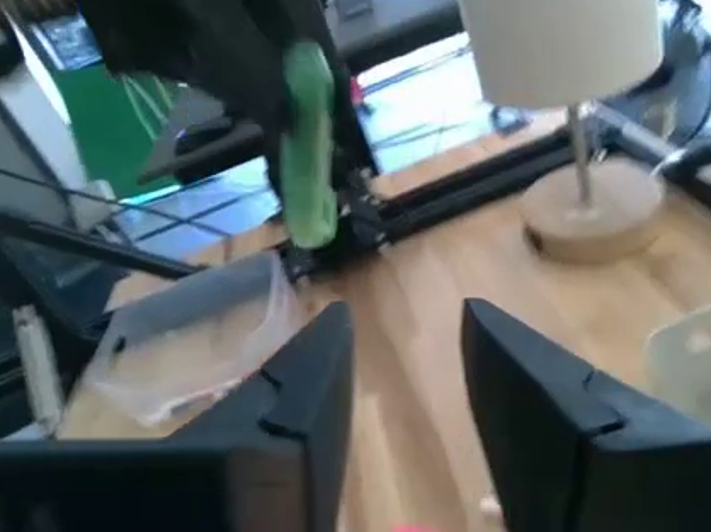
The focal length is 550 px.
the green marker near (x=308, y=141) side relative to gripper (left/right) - Left.
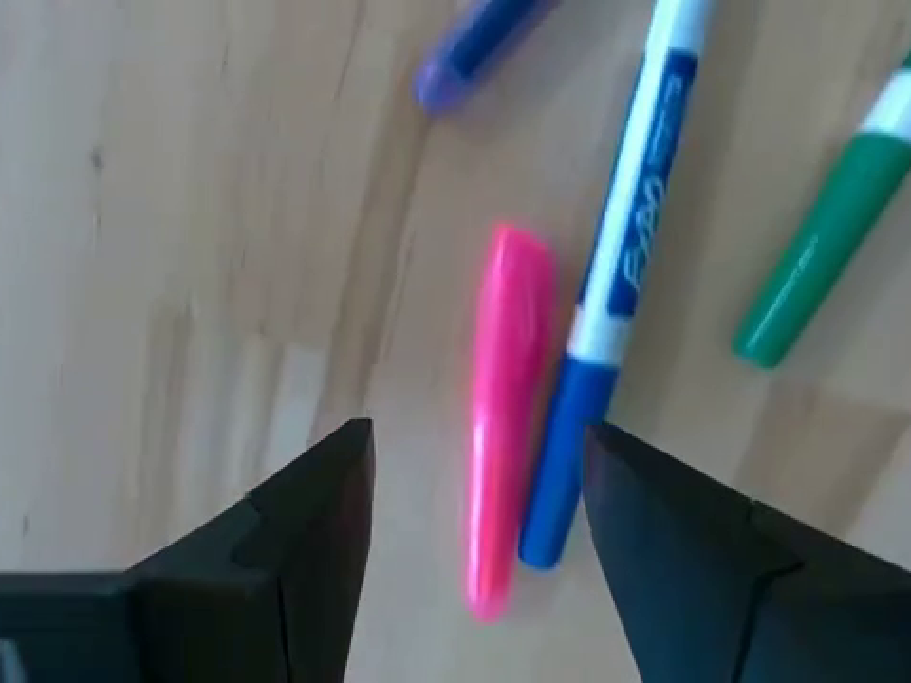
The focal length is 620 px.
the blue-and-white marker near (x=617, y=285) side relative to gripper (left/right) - Right.
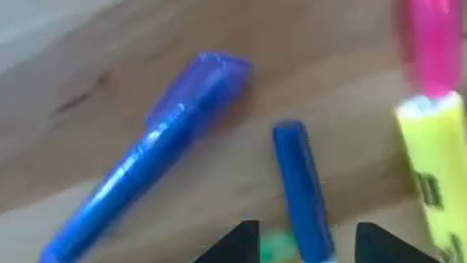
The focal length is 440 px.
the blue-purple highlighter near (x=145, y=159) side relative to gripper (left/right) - Left.
